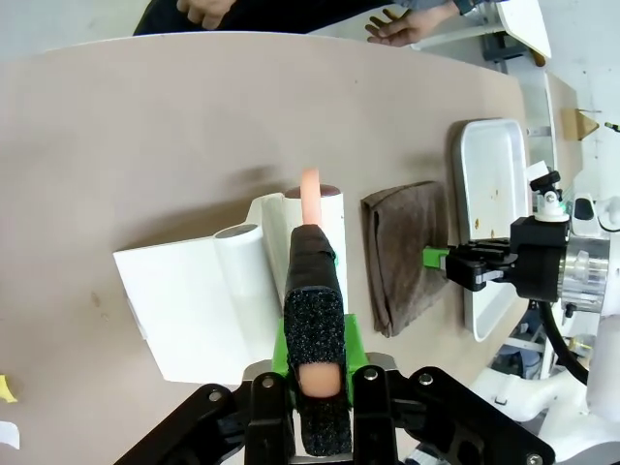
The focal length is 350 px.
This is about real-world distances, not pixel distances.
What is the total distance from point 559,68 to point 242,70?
12.930 ft

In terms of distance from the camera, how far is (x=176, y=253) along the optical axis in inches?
7.55

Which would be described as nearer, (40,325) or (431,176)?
(40,325)

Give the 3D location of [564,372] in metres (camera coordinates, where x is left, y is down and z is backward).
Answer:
(-0.676, 0.333, -0.749)

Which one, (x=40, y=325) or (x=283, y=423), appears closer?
(x=283, y=423)

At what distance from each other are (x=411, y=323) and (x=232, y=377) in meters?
0.287

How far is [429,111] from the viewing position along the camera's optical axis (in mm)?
424

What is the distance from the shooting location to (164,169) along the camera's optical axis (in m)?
0.222

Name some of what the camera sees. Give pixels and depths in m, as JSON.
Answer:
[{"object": "stand", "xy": [194, 299], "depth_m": 0.199}]

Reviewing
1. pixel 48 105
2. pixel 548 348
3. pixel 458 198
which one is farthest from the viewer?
pixel 548 348

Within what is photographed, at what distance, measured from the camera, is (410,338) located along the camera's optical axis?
0.443m

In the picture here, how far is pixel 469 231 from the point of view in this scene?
484 millimetres

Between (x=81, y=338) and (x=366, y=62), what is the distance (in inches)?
14.47

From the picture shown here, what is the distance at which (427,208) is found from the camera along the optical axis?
42.2 centimetres

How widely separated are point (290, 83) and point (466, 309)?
0.448 meters

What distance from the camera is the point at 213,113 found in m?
0.240

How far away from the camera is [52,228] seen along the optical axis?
0.176 meters

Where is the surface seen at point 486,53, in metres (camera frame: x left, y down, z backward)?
(-1.642, -1.903, -2.735)
